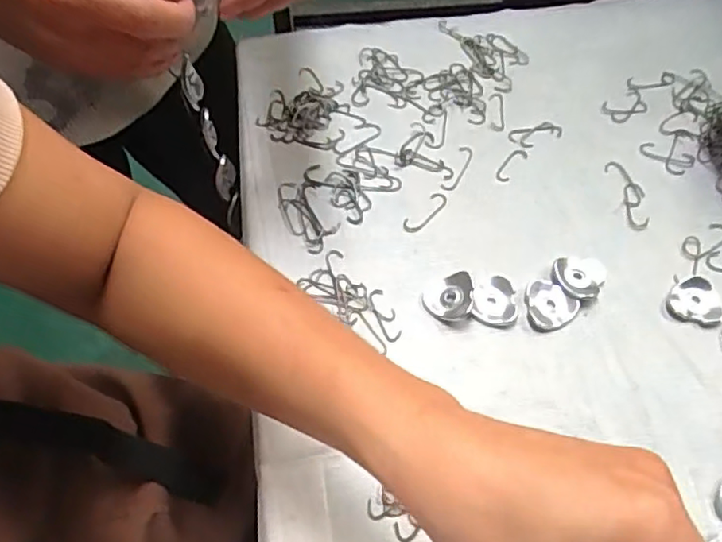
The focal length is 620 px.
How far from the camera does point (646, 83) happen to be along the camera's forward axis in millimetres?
522

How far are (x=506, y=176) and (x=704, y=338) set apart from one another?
181 millimetres

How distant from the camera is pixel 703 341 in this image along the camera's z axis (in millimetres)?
401

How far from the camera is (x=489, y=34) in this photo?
549mm

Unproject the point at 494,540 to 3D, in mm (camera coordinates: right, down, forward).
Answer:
(41, 81, 184)

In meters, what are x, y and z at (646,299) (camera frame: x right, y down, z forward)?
(0.196, 0.019, 0.416)

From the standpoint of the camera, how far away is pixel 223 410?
482 millimetres

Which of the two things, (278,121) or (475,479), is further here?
(278,121)

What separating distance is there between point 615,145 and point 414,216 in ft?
0.586

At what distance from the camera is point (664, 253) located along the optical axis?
0.435 metres

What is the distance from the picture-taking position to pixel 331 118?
19.91 inches

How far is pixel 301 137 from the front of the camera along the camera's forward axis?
497 mm

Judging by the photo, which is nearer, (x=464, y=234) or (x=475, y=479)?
(x=475, y=479)

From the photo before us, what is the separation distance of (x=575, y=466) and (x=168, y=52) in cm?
29.7

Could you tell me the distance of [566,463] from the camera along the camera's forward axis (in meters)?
0.190

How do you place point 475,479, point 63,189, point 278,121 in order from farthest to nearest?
1. point 278,121
2. point 63,189
3. point 475,479

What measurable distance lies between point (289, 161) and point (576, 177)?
22.3cm

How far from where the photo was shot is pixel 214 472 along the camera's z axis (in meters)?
0.456

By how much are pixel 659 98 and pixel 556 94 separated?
8.8 cm

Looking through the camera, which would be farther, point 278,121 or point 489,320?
point 278,121

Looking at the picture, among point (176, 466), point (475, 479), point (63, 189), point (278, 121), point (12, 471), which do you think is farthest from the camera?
point (278, 121)

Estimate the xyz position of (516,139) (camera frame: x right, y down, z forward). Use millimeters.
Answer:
(125, -106, 493)

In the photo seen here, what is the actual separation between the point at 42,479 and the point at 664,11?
62.4cm
